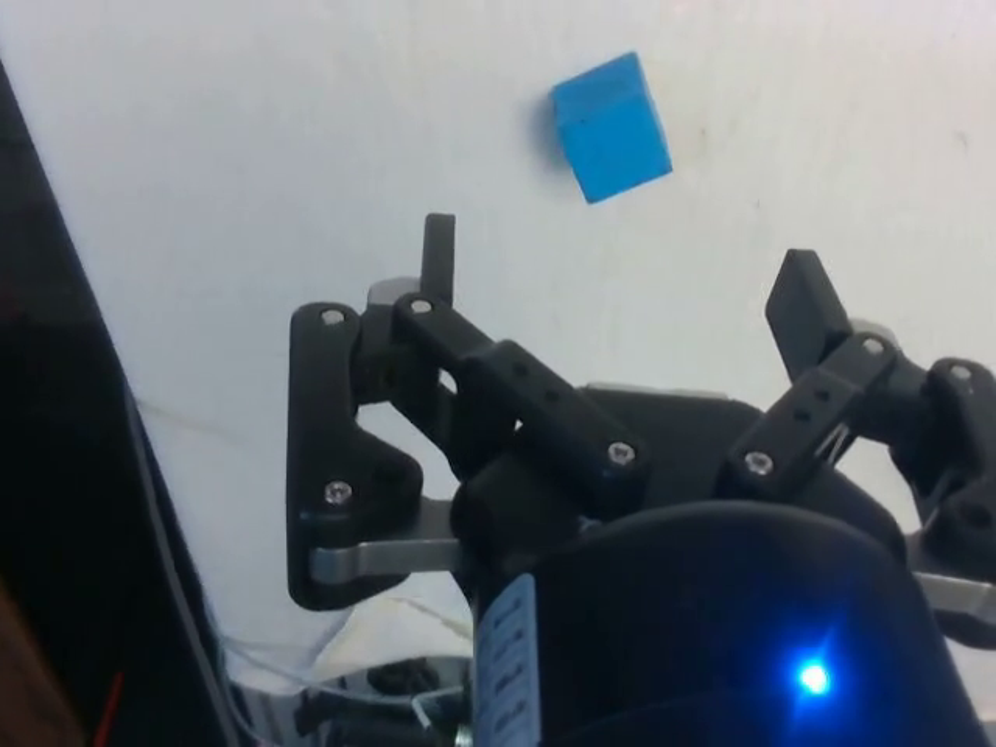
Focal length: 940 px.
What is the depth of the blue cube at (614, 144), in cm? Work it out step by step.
Physical size ~ 6.8 cm
Edges: (589, 70), (629, 186)
Size in the image = sqrt((629 - 589)**2 + (186 - 70)**2) = 123 px
Distance = focal length * physical size / size in the image = 940 * 6.8 / 123 = 52.0 cm
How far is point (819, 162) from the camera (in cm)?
55.7
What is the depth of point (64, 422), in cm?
138.8
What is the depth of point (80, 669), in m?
1.125
